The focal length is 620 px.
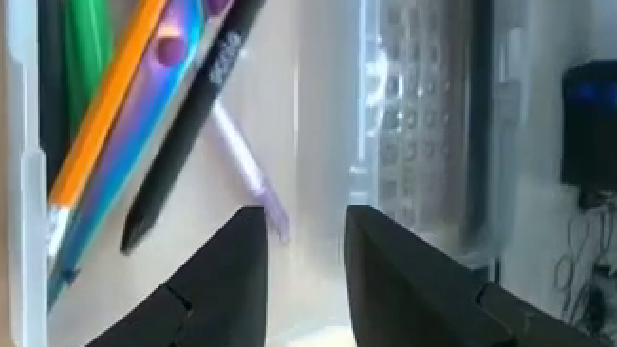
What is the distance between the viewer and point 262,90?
237 mm

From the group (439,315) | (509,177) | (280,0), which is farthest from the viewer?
(509,177)

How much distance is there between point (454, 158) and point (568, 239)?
7.508 ft

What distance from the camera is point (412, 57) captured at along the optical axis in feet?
1.032

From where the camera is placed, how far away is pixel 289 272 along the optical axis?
236mm

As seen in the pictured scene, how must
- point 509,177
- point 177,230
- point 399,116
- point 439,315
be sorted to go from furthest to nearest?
point 509,177 > point 399,116 > point 177,230 > point 439,315

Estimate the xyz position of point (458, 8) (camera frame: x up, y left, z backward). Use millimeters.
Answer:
(90, -81, -339)

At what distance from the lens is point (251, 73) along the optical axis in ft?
0.759

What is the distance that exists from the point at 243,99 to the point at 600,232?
2708 millimetres

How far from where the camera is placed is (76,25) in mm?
173

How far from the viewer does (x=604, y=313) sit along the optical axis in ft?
8.495

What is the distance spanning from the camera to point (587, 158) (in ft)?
7.420

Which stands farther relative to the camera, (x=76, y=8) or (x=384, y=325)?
(x=76, y=8)

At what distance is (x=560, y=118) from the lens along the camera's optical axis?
233.8 centimetres

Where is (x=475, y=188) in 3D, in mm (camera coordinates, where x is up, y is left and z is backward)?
(-8, -91, -350)

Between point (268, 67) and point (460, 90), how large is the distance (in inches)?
5.72

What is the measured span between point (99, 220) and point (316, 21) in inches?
4.64

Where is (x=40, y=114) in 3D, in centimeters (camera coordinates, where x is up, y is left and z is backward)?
(1.7, 7.6, -16.9)

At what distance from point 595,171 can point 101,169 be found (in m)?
2.319

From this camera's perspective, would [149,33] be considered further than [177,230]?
No

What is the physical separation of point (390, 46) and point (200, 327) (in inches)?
9.93

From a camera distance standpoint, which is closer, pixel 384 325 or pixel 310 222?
pixel 384 325

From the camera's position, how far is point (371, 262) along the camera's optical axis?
0.093 m
